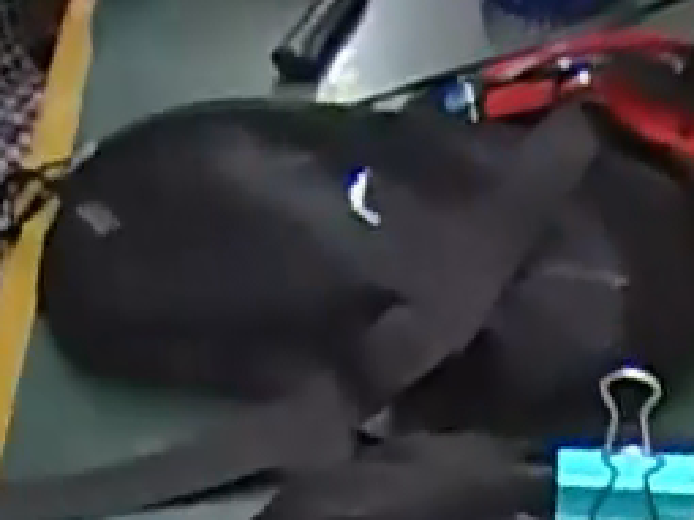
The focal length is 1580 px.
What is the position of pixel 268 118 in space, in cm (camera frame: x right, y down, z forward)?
(-3.2, -5.7, 64.4)

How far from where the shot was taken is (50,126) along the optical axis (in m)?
0.959

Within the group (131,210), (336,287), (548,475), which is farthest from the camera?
(131,210)

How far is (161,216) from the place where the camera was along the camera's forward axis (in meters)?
0.654

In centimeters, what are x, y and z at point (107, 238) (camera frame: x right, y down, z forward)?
(-10.3, -0.9, 67.6)

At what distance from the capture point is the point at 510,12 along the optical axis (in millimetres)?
879

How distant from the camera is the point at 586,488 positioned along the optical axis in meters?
0.457

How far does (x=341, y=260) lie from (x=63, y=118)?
40.1 cm

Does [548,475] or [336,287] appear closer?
[548,475]

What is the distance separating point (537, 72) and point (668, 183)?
127 millimetres

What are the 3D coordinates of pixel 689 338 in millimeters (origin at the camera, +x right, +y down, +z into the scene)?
(133, 31, 625)

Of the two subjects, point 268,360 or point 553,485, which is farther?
point 268,360

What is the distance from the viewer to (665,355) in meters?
0.608

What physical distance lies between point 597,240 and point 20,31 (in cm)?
48.5

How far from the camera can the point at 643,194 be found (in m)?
0.582

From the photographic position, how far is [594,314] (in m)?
0.588

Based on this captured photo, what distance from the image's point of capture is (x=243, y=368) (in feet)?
2.061

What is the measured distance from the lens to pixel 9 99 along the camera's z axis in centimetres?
96.8

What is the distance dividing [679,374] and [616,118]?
5.13 inches

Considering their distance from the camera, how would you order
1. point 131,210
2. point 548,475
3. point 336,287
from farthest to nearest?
point 131,210 > point 336,287 > point 548,475

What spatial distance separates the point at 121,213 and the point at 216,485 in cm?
15.6

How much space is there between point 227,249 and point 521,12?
12.01 inches

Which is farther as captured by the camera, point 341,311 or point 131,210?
point 131,210
